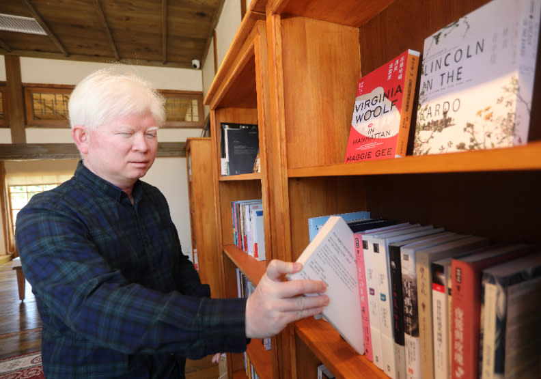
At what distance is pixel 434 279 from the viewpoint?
449 mm

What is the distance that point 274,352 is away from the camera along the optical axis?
34.2 inches

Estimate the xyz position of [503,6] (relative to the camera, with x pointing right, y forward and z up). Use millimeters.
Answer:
(375, 428, 295)

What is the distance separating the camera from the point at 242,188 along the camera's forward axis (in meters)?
1.69

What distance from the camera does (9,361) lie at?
7.90 feet

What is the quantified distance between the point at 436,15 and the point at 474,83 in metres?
0.30

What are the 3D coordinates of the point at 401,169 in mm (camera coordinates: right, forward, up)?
(203, 410, 31)

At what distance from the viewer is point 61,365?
79cm

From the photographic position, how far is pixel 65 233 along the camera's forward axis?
0.66 metres

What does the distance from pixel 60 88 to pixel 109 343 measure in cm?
492

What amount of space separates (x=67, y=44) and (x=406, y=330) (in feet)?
16.6

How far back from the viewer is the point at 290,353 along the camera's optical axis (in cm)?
82

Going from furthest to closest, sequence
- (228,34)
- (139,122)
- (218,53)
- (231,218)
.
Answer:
1. (218,53)
2. (228,34)
3. (231,218)
4. (139,122)

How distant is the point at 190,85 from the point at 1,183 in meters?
5.69

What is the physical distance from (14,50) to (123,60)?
57.9 inches

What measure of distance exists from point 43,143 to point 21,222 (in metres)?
4.55

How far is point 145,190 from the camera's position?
1.13 metres

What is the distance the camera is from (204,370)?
2.23 metres

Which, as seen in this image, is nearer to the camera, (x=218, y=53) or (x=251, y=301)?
(x=251, y=301)

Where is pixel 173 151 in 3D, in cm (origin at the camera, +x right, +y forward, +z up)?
(-167, 456, 66)

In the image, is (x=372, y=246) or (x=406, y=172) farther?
(x=372, y=246)

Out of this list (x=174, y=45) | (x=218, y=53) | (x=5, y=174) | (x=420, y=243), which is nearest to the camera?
(x=420, y=243)
